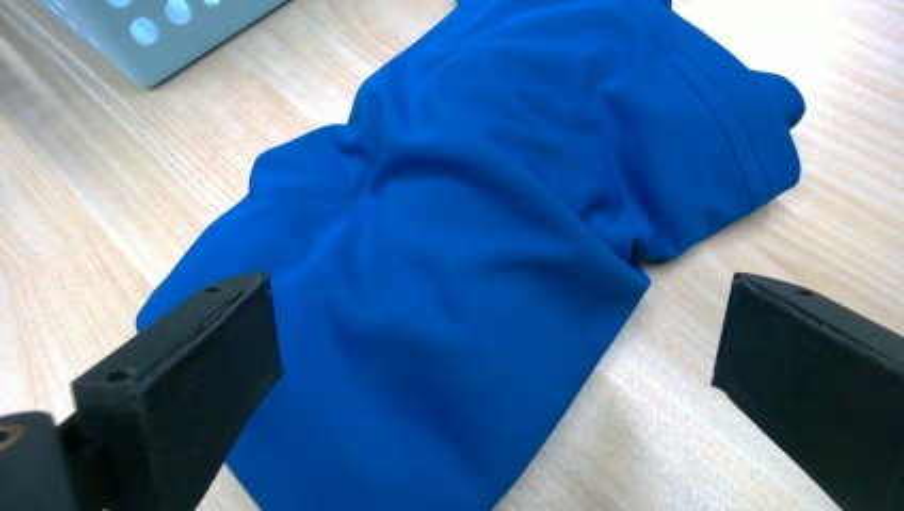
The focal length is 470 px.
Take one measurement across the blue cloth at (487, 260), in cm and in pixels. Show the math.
Physical span ≈ 11.2 cm
Edge pixels: (340, 124), (596, 361)
Span in pixels = sqrt((596 - 340)^2 + (361 - 124)^2) = 349 px
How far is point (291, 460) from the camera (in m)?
0.112
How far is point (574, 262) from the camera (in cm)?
12.1
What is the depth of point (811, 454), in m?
0.071
